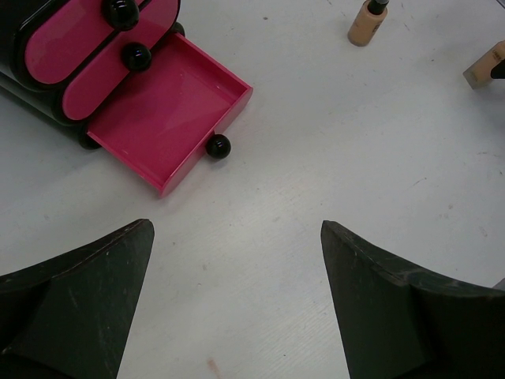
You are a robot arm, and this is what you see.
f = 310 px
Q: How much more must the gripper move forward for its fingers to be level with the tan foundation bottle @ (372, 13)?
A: approx. 37.8 centimetres
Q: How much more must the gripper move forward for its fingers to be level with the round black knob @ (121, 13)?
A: approx. 19.5 centimetres
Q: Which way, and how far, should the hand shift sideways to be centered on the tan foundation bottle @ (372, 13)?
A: 17.7 centimetres right
